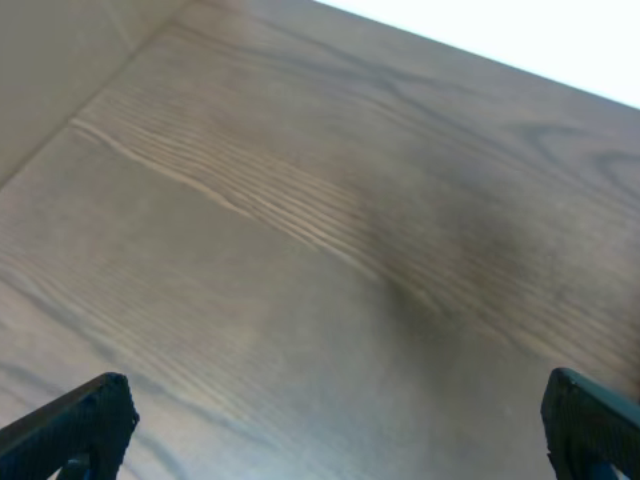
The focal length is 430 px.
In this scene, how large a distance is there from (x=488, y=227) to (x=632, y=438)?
41.8cm

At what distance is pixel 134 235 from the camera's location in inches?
18.87

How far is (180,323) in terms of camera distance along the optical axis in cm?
43.3

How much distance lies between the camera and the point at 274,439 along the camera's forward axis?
1.255 ft

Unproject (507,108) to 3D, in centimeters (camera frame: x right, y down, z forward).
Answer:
(23.1, -16.2, 52.8)

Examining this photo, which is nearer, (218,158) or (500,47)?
(218,158)

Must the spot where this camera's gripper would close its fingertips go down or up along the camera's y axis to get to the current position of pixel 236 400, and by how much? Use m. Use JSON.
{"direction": "down", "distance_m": 0.114}

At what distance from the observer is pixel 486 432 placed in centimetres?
37.5

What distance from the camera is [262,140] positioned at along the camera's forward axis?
527 millimetres

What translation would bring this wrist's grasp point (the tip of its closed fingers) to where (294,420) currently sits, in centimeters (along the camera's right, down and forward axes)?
(-2.4, 12.9, 29.3)

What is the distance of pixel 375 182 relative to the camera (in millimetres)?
492

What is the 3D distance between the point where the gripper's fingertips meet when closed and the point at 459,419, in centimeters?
33.5

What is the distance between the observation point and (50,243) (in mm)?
481

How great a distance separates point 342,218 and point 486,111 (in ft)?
0.758

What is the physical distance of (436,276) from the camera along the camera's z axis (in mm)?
439

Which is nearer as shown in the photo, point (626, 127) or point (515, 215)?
point (515, 215)

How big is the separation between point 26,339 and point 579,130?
652 mm

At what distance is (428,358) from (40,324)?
1.274ft

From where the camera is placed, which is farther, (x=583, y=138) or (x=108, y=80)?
(x=108, y=80)

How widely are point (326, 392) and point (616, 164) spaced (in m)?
0.413

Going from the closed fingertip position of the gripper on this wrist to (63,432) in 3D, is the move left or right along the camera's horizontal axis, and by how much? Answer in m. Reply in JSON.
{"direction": "left", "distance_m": 0.046}

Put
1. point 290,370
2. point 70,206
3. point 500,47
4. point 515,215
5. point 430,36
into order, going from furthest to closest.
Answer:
1. point 430,36
2. point 500,47
3. point 70,206
4. point 515,215
5. point 290,370

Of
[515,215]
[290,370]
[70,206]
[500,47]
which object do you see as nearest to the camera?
[290,370]

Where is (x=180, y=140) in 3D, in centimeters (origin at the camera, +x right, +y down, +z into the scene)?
(-17.1, -12.2, 53.3)

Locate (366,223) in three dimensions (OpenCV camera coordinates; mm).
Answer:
(50, -18, 471)

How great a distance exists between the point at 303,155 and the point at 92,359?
310 millimetres

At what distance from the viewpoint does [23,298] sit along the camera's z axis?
0.455m
